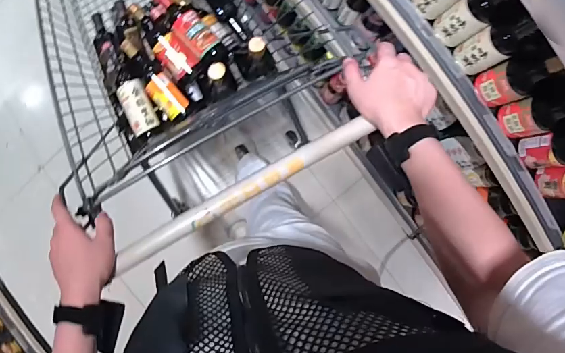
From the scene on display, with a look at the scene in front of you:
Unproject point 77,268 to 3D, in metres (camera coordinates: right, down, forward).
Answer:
(-0.247, 0.104, 0.444)

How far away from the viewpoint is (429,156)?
441 millimetres

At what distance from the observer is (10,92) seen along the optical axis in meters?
1.433

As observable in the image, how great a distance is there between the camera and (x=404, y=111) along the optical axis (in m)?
0.487

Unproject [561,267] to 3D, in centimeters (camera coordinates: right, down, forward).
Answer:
(21.7, 6.9, 26.5)

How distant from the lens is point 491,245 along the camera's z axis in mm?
376

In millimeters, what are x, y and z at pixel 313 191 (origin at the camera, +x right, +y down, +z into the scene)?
(112, 55, 1504)

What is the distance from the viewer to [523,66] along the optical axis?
1.853 ft

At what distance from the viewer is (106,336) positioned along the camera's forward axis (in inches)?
17.73

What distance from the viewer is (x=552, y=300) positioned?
242 millimetres

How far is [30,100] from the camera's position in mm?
1468

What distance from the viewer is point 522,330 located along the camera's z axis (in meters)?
0.248
